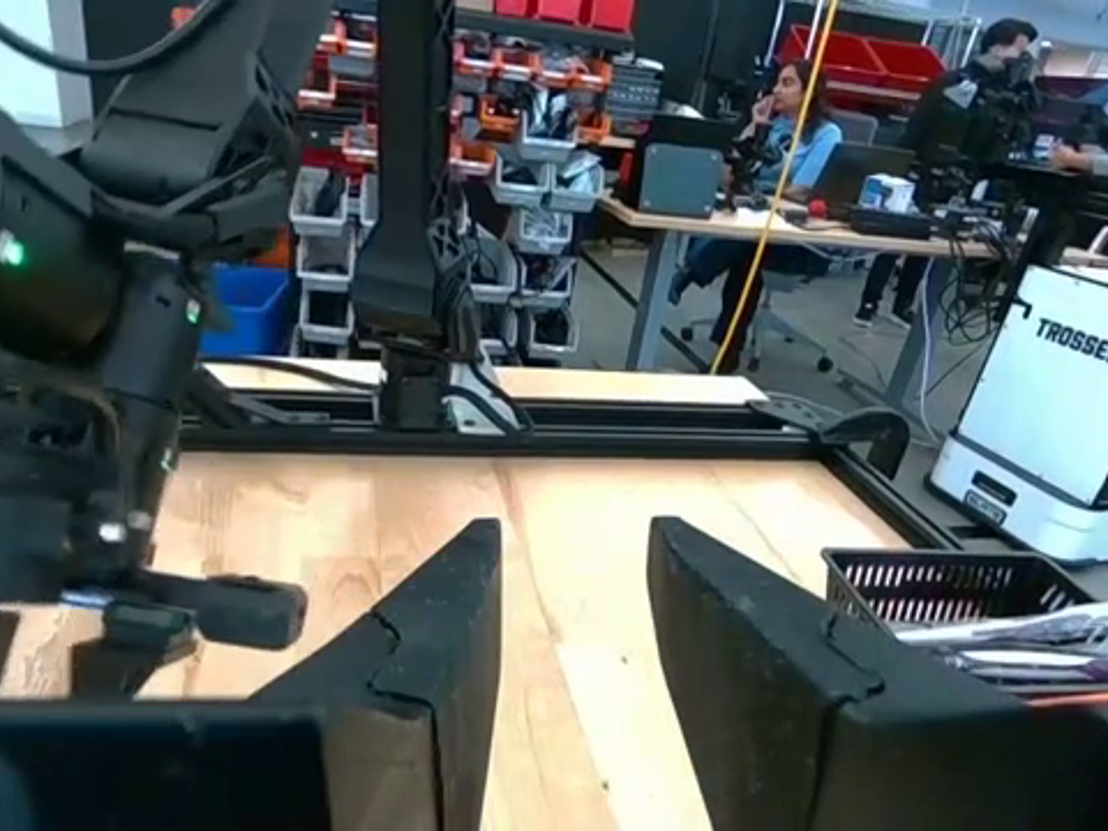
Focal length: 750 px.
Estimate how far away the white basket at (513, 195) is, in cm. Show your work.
Physical size ≈ 15.6 cm
Edges: (494, 177), (548, 188)
Size in pixels = √((548 - 494)² + (188 - 177)²) = 55 px
Distance = focal length · physical size / size in pixels = 750 · 15.6 / 55 = 212.7 cm
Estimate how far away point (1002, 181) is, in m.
2.40
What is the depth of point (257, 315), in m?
2.01
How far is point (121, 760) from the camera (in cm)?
3.5
